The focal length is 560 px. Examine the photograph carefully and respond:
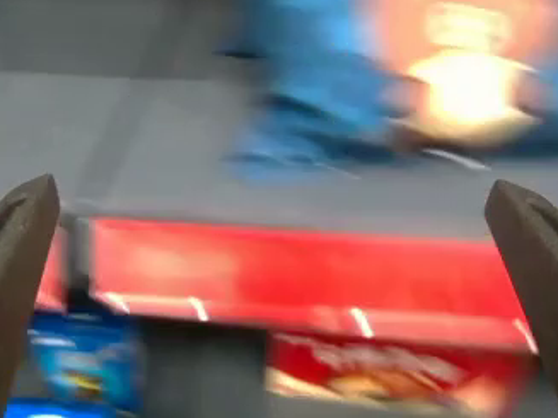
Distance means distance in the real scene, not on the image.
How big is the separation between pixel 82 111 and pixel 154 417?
425 millimetres

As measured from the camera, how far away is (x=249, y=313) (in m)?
0.27

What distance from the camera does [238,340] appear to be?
0.71 m

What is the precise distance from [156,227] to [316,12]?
126 mm

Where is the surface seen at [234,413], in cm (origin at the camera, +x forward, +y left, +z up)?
(64.5, 5.2, -23.8)

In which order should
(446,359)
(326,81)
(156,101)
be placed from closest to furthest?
(326,81), (156,101), (446,359)

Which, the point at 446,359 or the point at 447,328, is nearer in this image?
the point at 447,328

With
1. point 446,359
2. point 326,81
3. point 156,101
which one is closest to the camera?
point 326,81

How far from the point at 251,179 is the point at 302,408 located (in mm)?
445

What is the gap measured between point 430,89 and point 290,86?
68 mm

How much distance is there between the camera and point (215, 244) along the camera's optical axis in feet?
0.86

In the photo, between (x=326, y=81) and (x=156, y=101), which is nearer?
(x=326, y=81)

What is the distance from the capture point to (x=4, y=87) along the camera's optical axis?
1.134 feet

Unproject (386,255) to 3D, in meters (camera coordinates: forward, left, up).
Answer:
(0.263, -0.049, -0.021)

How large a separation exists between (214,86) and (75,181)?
0.421 feet

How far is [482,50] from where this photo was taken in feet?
0.93

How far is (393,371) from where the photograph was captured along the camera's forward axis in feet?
2.07

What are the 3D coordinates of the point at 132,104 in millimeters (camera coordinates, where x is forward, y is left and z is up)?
(342, 91, 65)

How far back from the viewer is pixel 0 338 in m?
0.09

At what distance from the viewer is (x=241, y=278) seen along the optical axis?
0.874ft

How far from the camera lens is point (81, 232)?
25.8 centimetres

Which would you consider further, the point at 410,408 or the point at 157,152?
the point at 410,408

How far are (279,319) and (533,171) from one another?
16.3 centimetres
